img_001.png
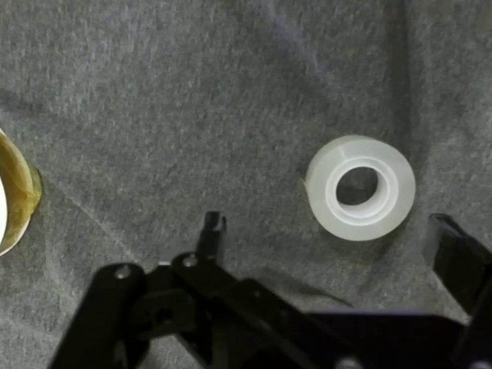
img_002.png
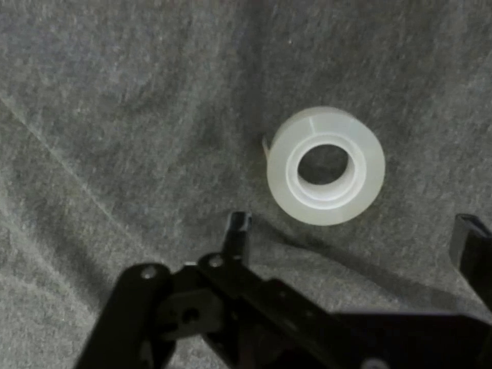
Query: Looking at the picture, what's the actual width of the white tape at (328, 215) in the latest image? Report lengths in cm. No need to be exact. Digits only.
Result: 6
